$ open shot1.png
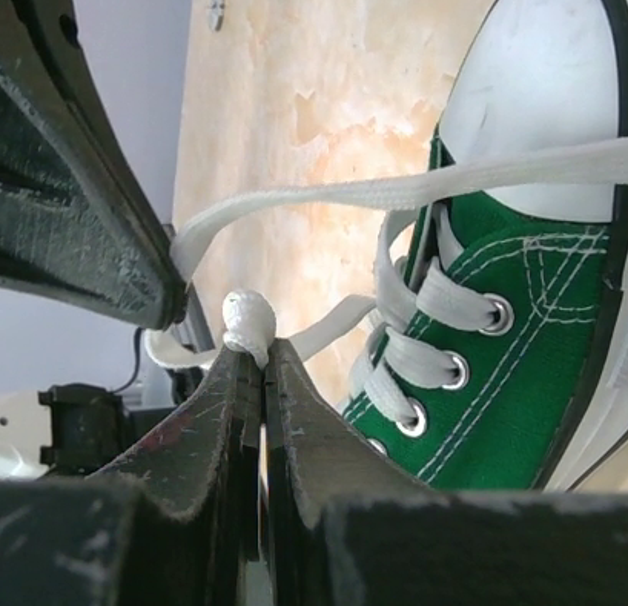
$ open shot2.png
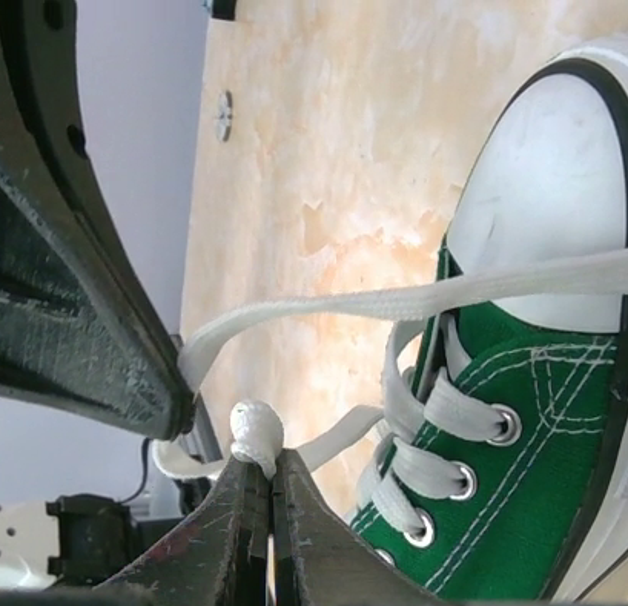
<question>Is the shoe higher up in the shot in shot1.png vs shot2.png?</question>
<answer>yes</answer>
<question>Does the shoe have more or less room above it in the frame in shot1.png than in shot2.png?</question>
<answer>less</answer>
